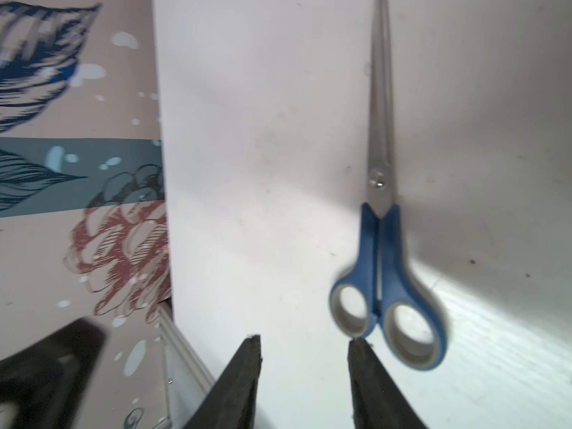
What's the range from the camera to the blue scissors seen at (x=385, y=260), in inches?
5

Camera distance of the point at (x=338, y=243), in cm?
14

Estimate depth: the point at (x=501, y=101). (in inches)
3

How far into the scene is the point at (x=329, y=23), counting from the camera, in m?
0.12

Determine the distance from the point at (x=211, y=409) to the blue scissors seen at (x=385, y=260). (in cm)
9

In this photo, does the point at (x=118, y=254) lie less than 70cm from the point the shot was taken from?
yes

